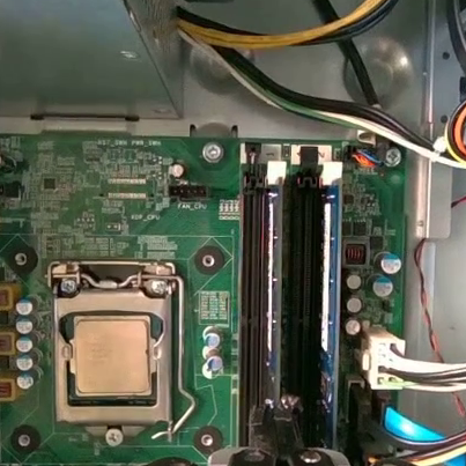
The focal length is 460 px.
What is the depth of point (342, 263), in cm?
18.2
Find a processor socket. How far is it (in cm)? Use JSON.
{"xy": [112, 355], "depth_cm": 18.2}
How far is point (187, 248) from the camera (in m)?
0.19
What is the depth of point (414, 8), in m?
0.19
